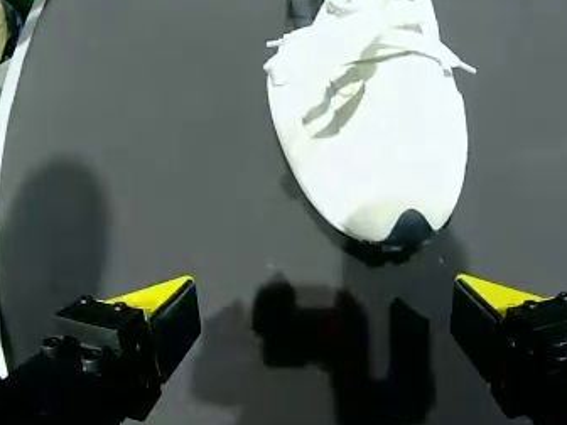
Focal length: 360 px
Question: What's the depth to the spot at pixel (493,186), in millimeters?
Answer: 196 millimetres

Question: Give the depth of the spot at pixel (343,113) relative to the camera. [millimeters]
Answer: 160 millimetres

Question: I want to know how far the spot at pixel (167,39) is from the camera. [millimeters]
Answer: 267 millimetres

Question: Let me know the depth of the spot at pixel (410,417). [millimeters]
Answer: 174 millimetres

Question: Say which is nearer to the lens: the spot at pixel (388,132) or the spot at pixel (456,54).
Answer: The spot at pixel (388,132)

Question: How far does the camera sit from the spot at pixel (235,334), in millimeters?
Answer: 203 millimetres

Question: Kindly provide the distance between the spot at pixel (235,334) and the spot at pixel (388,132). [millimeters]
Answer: 142 millimetres

